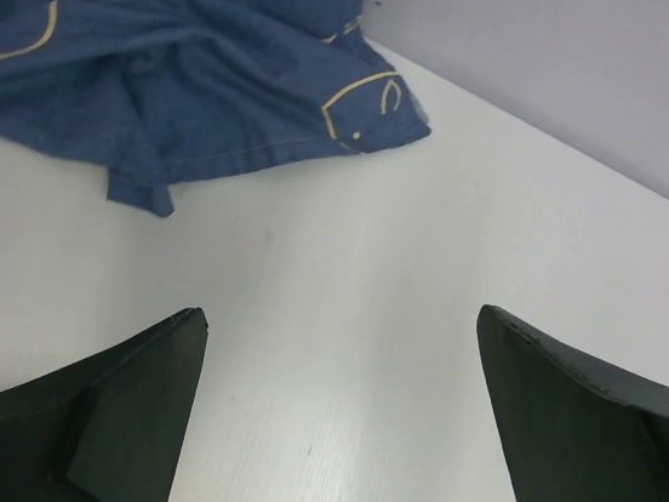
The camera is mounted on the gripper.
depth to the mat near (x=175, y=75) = 43.2 cm
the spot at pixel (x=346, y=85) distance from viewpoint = 45.6 cm
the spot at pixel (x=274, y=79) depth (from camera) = 42.9 cm
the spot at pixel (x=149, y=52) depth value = 42.1 cm
